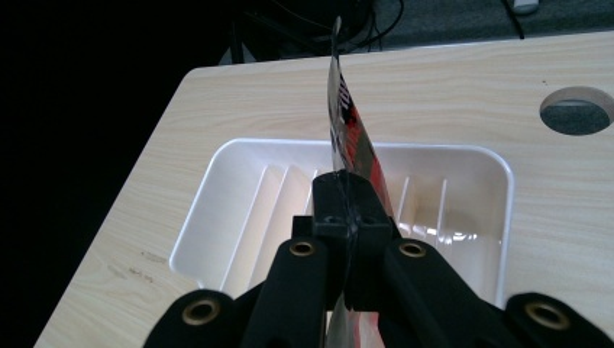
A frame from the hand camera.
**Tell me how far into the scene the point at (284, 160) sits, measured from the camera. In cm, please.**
28.1

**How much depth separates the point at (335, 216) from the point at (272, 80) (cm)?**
36.8

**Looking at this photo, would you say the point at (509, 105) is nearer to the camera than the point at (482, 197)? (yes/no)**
No.

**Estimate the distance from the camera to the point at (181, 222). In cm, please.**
40.2

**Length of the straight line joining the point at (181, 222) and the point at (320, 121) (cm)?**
21.8

